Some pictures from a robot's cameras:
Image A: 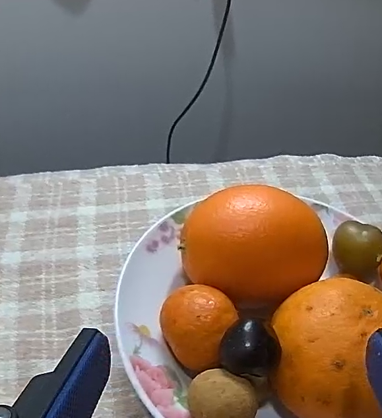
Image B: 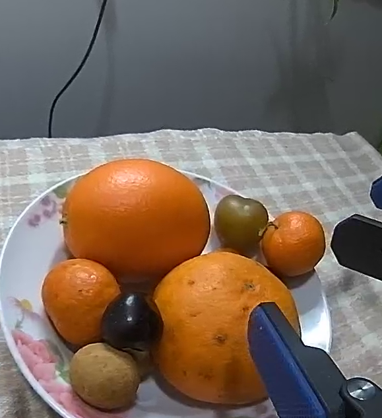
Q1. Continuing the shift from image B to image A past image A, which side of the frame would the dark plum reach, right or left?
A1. Right.

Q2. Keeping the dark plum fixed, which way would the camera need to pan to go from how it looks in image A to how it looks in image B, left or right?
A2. Right.

